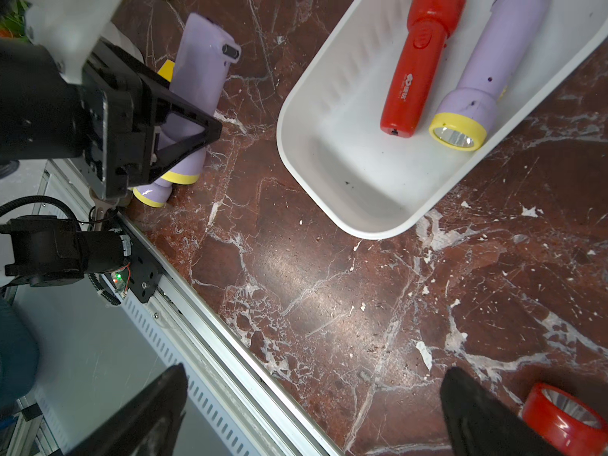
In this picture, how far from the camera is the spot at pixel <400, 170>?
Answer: about 26.8 centimetres
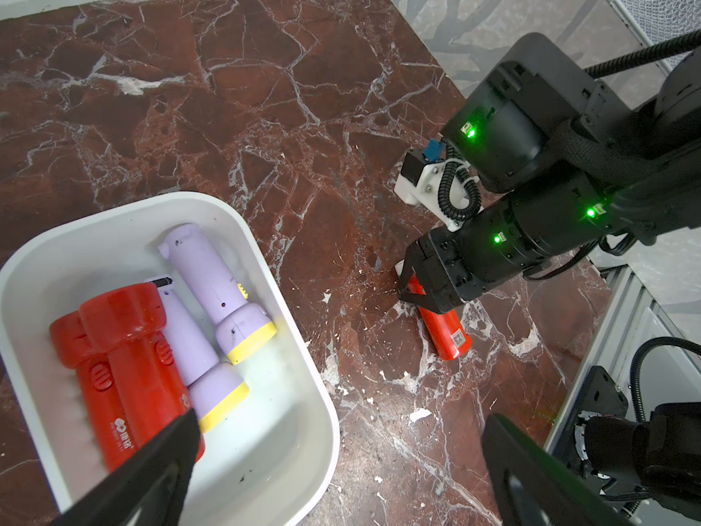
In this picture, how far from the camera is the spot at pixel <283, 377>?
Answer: about 28.2 centimetres
